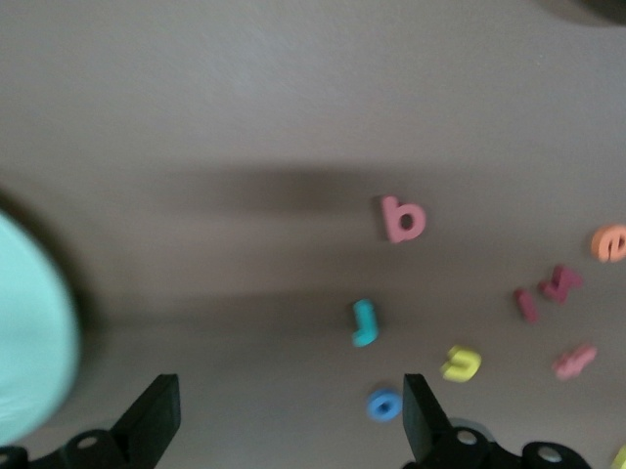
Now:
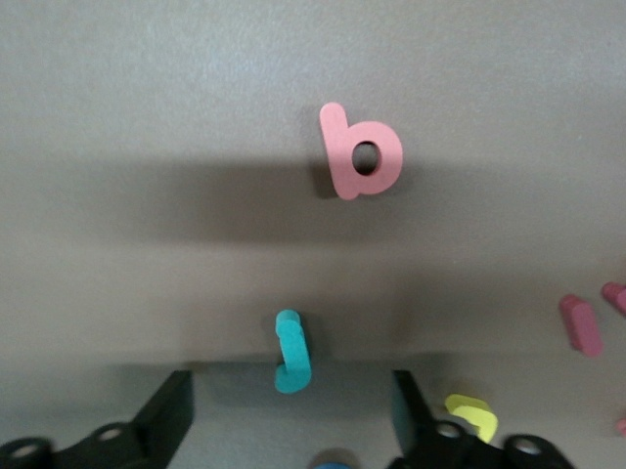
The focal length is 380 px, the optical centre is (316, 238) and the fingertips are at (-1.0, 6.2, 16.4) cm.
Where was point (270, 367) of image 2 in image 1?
[349, 331]
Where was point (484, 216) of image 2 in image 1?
[469, 247]
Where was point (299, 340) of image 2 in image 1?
[369, 316]
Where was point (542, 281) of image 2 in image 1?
[503, 281]
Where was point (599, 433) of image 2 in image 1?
[543, 369]
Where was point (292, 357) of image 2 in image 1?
[364, 326]
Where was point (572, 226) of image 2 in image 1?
[519, 249]
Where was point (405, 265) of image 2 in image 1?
[427, 273]
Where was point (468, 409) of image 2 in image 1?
[464, 352]
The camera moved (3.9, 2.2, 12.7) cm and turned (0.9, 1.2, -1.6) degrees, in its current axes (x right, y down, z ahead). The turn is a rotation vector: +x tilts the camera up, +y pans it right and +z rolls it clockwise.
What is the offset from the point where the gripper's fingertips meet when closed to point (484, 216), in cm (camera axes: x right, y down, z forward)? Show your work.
In image 1: (469, 247)
Lens distortion: small
Without the rotation = (469, 247) rotated by (-0.9, -1.2, 1.6) degrees = (460, 257)
Parallax in y = 257 - 216 = 41 px
Pixels from centre = 257 - 238 = 19 px
Depth = (focal length × move down - pixels from centre × move ahead) / parallax = (380 × 2.2 - 19 × 12.7) / 41 = (836 - 241.3) / 41 = 594.7 / 41 = 14.5 cm
Right of the camera = (x - centre x) × depth / focal length = (484 - 316) × 14.5 / 380 = 6.4 cm
Down from the camera = (y - centre y) × depth / focal length = (216 - 238) × 14.5 / 380 = -0.8 cm
From the fingertips = (right, down, depth) - fingertips = (6.4, -0.8, 14.5) - (-1.0, 6.2, 16.4) = (7.4, -7.0, -1.9) cm
Is that point where the fingertips would close? no
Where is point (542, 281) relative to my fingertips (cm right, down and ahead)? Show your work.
In image 1: (503, 281)
Lens distortion: small
Without the rotation = (503, 281) rotated by (-0.9, -1.2, 1.6) degrees = (492, 292)
Parallax in x = 492 - 542 = -50 px
Pixels from centre = 492 - 316 = 176 px
Depth = (focal length × move right - pixels from centre × move ahead) / parallax = (380 × 3.9 - 176 × 12.7) / (-50) = (1482 - 2235.2) / (-50) = -753.2 / (-50) = 15.1 cm
Right of the camera = (x - centre x) × depth / focal length = (542 - 316) × 15.1 / 380 = 9.0 cm
Down from the camera = (y - centre y) × depth / focal length = (281 - 238) × 15.1 / 380 = 1.7 cm
From the fingertips = (right, down, depth) - fingertips = (9.0, 1.7, 15.1) - (-1.0, 6.2, 16.4) = (10.0, -4.5, -1.3) cm
Is that point where the fingertips would close? no
